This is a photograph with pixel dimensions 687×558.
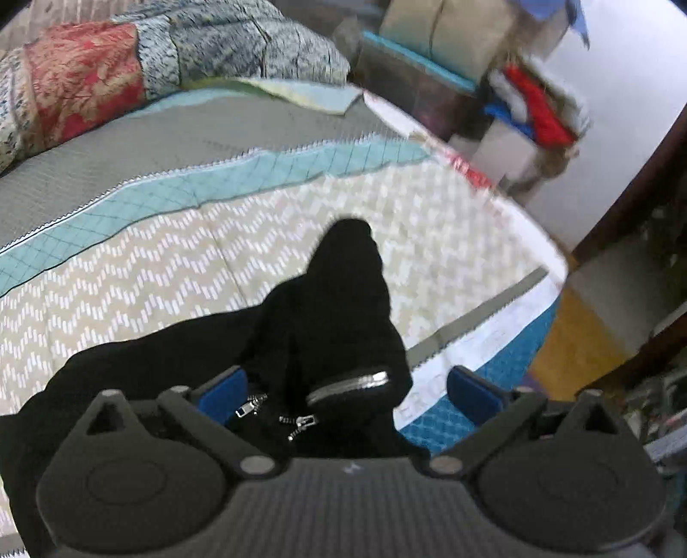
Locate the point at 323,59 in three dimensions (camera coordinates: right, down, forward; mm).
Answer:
(-66, -541, 584)

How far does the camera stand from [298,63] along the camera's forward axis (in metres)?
0.56

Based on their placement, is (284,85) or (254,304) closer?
(254,304)

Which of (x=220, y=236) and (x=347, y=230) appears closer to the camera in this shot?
(x=347, y=230)

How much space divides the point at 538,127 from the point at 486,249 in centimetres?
34.7

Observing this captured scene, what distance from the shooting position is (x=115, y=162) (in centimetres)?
34.1

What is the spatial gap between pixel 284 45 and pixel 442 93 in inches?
14.74

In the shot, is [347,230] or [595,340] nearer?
[347,230]

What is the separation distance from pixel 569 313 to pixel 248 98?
1559 mm

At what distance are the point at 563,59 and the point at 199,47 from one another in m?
1.32

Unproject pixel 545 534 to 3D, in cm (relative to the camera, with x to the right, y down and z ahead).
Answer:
(3.2, 4.0, 3.5)

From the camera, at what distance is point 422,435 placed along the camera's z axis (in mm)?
254

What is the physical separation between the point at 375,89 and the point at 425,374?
0.77 meters

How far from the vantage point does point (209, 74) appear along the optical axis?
0.49 meters

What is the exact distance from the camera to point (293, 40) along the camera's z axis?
540mm

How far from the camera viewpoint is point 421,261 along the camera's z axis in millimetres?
372

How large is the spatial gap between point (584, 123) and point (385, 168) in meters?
0.47

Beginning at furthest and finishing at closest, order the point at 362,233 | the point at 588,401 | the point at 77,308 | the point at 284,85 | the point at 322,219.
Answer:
the point at 284,85 > the point at 322,219 > the point at 77,308 > the point at 362,233 > the point at 588,401

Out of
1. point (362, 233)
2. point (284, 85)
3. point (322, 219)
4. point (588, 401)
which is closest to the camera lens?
point (588, 401)

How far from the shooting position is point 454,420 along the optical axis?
268 mm

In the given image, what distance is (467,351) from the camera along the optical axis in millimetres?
312

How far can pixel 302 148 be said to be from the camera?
45.1cm

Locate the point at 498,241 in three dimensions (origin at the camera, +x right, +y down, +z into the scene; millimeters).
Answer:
(220, -84, 442)
